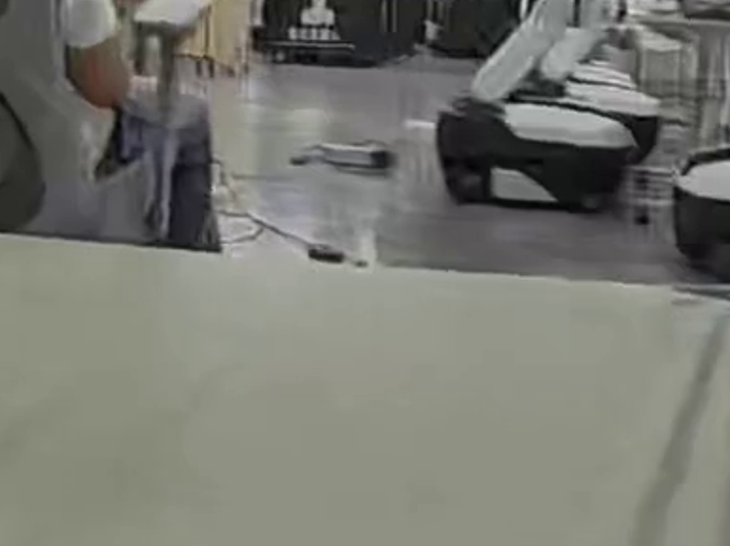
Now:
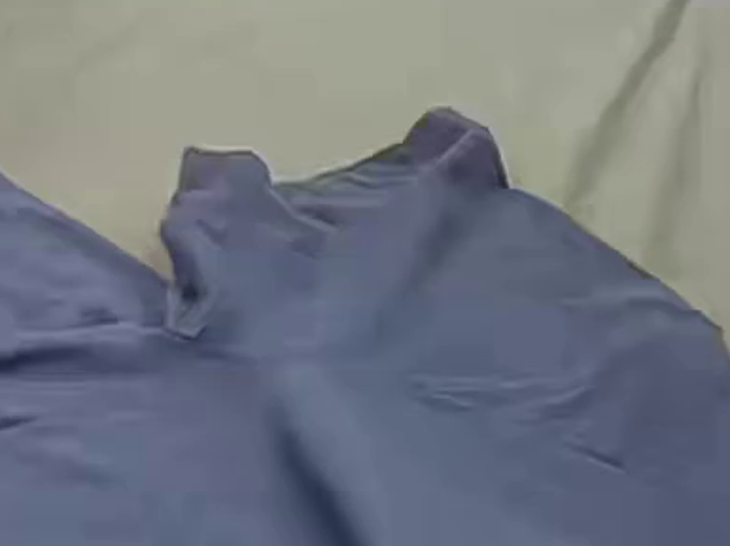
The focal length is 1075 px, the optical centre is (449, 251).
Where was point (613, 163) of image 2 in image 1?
[671, 504]
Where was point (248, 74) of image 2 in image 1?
[329, 429]
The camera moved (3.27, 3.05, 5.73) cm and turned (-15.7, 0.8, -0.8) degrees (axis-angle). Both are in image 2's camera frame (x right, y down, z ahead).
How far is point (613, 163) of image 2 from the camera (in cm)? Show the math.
Match in image 1: (671, 504)
Lens distortion: too large to triangulate
Depth by eye ≈ 55.3 cm
